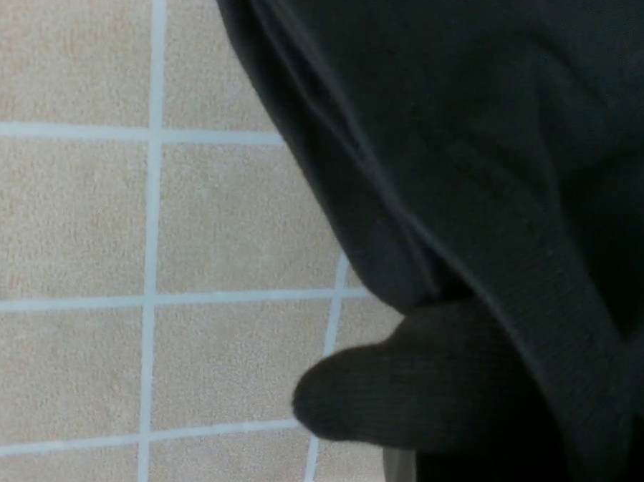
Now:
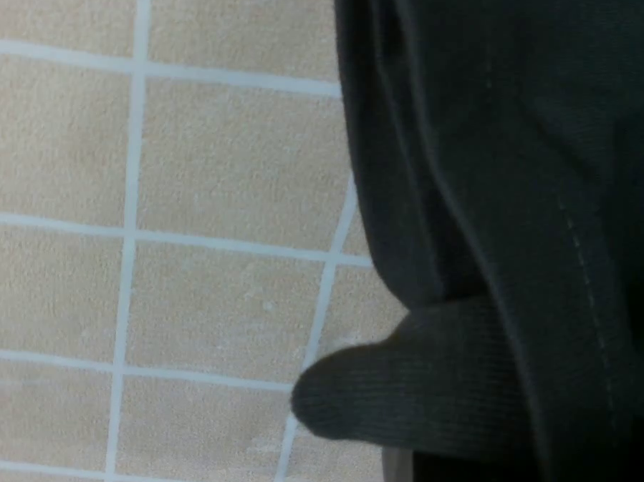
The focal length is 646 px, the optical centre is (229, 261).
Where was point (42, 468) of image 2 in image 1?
out of view
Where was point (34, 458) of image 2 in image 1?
out of view
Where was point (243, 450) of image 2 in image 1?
out of view
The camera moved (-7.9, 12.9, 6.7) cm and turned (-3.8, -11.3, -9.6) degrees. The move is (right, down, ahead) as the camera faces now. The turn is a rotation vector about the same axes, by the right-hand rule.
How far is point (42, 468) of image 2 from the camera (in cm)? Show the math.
In image 1: out of view, so can't triangulate
Depth ≈ 18.9 cm
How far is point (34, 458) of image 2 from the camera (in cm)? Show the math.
In image 1: out of view, so can't triangulate
Depth ≈ 18.7 cm
